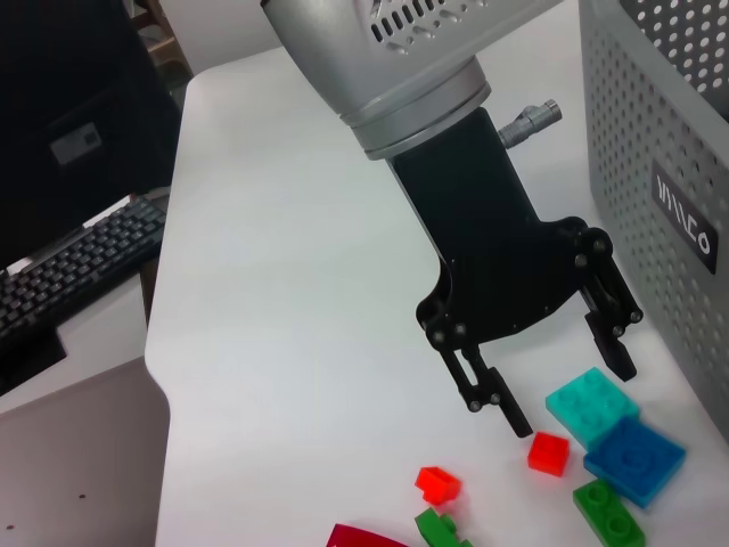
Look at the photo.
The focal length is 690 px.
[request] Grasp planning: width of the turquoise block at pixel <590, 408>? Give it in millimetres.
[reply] ~32 millimetres
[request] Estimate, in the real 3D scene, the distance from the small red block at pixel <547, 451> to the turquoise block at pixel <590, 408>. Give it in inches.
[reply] ~1.2 inches
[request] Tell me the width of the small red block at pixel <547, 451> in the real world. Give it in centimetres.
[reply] ~1.8 centimetres
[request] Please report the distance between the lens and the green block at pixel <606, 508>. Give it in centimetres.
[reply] ~29.7 centimetres
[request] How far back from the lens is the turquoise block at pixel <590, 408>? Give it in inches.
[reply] ~13.0 inches
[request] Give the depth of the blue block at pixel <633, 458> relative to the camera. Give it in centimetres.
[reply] ~30.8 centimetres
